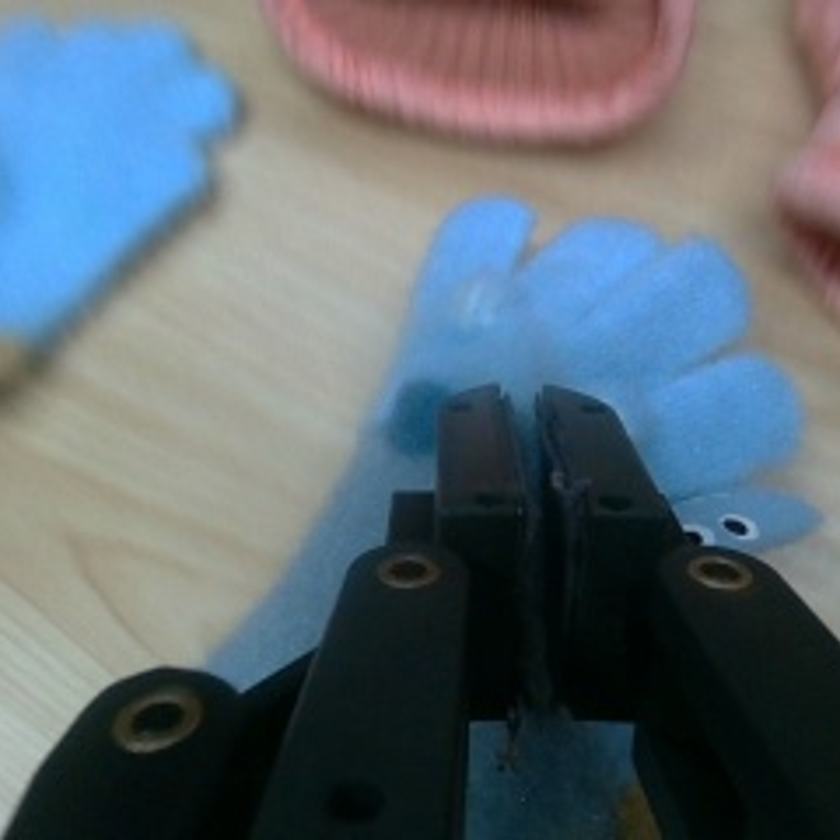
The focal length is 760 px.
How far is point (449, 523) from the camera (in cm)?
7.4
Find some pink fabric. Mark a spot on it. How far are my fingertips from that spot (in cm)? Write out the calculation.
Where the fingertips would meet: pixel (503, 463), depth ≈ 11.2 cm
Pink fabric: pixel (523, 71), depth ≈ 16.6 cm
Ahead = object depth − fingertip depth = 16.6 − 11.2 = 5.4 cm
Right of the fingertips ≈ 0.9 cm
Down from the fingertips ≈ -8.3 cm
Total distance = √(ahead² + right² + down²) = √(5.4² + 0.9² + (-8.3)²) = 9.9 cm
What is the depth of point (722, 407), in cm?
11.2
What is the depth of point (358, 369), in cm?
15.5
